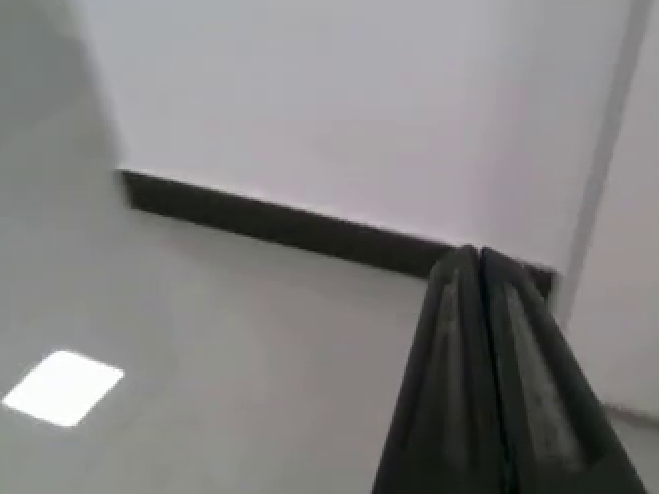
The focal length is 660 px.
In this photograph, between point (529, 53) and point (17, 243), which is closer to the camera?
point (529, 53)

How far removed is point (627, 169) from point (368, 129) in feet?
0.978

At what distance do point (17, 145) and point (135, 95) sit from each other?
0.900 ft

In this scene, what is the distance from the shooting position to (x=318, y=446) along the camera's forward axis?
1.698 ft

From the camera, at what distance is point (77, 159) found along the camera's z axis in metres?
0.846

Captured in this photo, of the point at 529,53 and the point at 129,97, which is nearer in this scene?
the point at 529,53

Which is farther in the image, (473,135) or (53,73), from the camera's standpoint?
(53,73)

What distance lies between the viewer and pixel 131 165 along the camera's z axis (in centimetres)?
74.4

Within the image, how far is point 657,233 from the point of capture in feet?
1.129

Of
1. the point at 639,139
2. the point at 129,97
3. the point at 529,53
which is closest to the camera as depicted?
the point at 639,139

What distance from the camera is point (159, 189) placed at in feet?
2.425

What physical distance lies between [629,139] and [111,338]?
482 millimetres

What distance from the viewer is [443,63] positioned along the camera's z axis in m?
0.530

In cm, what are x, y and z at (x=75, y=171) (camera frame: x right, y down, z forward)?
(-29.2, -8.6, 82.8)

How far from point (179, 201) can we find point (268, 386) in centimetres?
25.9

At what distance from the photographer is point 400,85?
0.556m

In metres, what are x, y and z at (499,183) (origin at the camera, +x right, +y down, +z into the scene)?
(0.151, -0.056, 0.576)

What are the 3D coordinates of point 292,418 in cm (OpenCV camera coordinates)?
(-2.9, 14.1, 54.1)

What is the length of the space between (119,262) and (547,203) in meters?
0.428

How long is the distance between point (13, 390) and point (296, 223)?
0.953ft

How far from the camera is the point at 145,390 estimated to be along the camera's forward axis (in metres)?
0.577

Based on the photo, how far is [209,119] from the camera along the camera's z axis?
0.663 metres

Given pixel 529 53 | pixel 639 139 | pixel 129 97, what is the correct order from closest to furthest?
1. pixel 639 139
2. pixel 529 53
3. pixel 129 97
